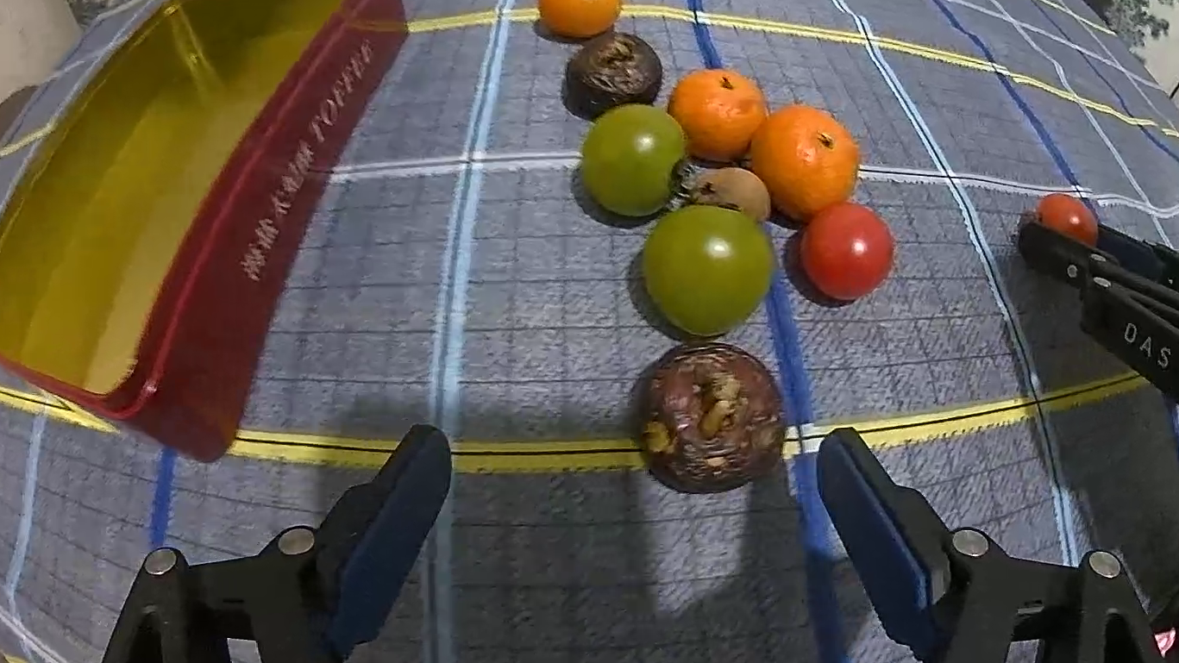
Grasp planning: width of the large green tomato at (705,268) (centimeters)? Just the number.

3.6

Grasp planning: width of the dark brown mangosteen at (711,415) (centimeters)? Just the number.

3.7

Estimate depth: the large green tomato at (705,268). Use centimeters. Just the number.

13.7

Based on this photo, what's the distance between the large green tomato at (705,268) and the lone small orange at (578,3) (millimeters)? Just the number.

154

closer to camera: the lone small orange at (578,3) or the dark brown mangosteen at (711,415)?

dark brown mangosteen

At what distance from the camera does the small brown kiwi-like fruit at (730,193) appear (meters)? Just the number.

0.161

